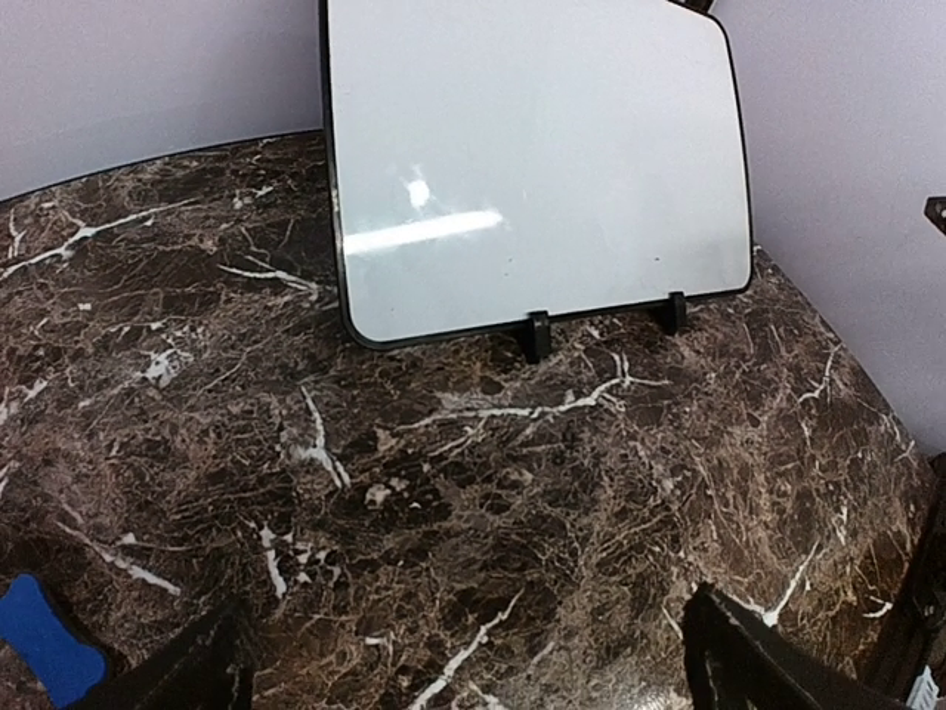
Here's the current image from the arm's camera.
To reach the whiteboard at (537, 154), the hand has to go right.
To grasp the blue eraser block, the jaws have to slide left.
The range from the camera to the blue eraser block is 15.6 centimeters.
The vertical component of the whiteboard's offset from the gripper axis, in the wrist image, is 8.1 centimeters up.
The forward offset of the whiteboard from the gripper's fingertips along the tool axis is 30.7 centimeters.
